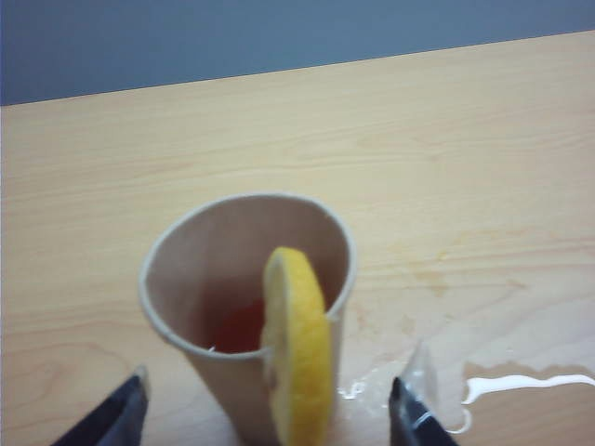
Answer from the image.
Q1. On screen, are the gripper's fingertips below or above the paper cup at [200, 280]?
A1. below

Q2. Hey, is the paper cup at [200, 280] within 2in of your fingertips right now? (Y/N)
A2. N

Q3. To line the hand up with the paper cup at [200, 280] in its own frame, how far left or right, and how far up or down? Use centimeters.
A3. left by 3.4cm, then down by 2.4cm

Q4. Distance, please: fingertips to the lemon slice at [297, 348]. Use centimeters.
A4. 1.7cm

